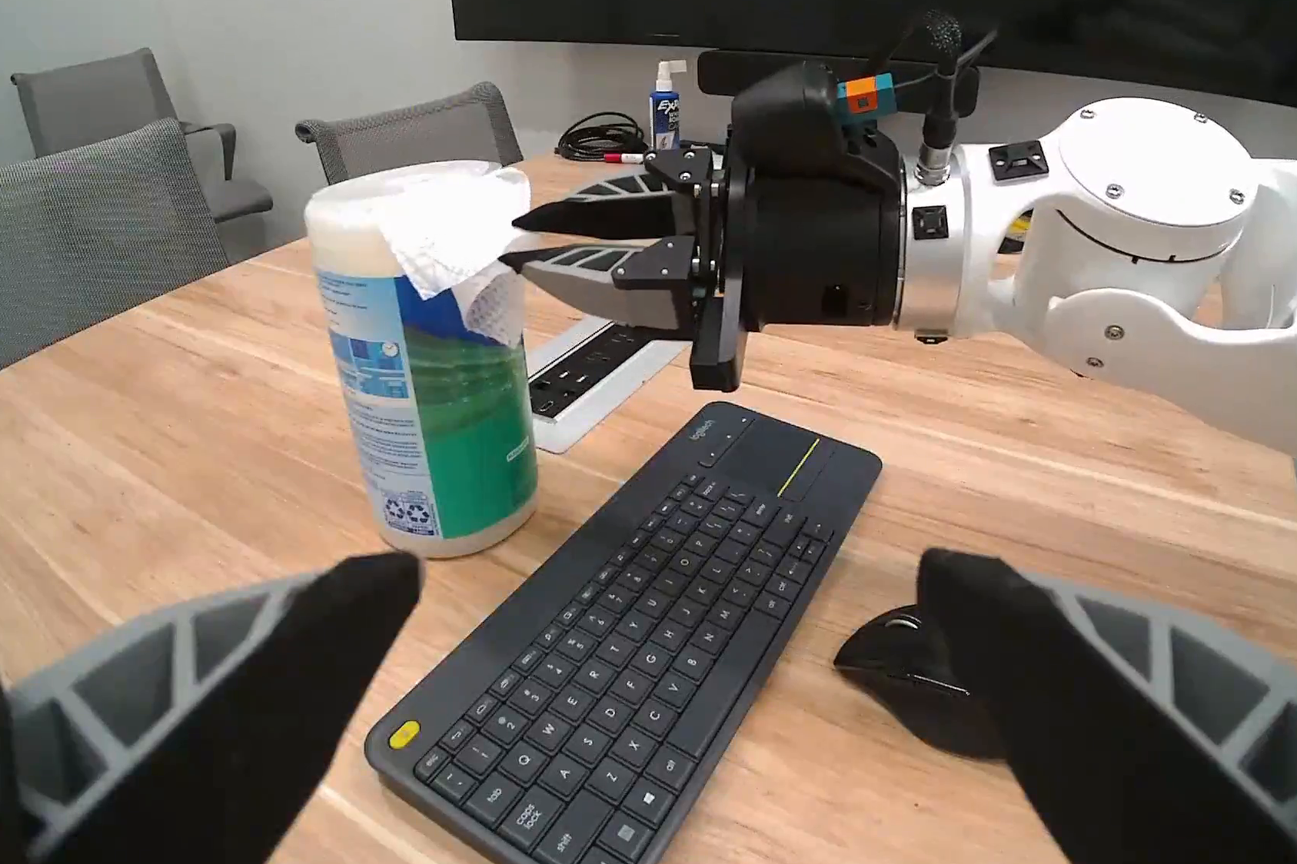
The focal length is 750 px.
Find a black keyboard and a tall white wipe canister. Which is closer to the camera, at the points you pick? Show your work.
Black keyboard: at (560, 742), depth ≈ 31.8 cm
Tall white wipe canister: at (424, 314), depth ≈ 37.0 cm
Depths: 31.8 < 37.0
Answer: black keyboard
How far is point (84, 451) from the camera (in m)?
0.54
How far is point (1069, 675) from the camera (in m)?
0.08
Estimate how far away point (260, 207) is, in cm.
208.5
